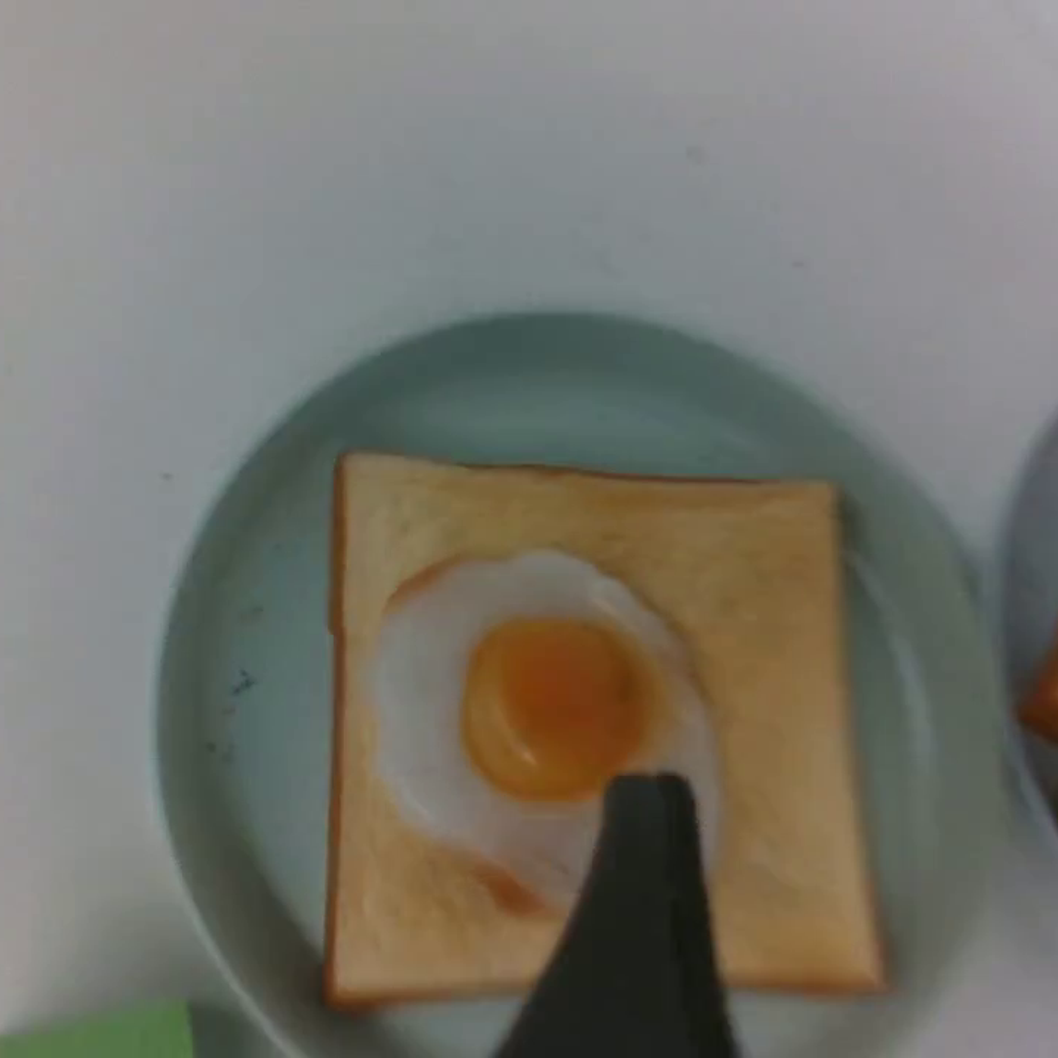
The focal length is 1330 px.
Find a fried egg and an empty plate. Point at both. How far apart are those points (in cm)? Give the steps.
Fried egg: at (547, 706), depth: about 25.9 cm
Empty plate: at (225, 647), depth: about 27.5 cm
Gap in the image plane: about 6.7 cm
Depth gap = 27.5 - 25.9 = 1.6 cm
Total distance = sqrt(gap in the image plane^2 + depth gap^2) = sqrt(6.7^2 + 1.6^2) = 6.9 cm
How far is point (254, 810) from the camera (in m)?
0.273
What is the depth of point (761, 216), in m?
0.362
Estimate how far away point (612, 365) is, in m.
0.310
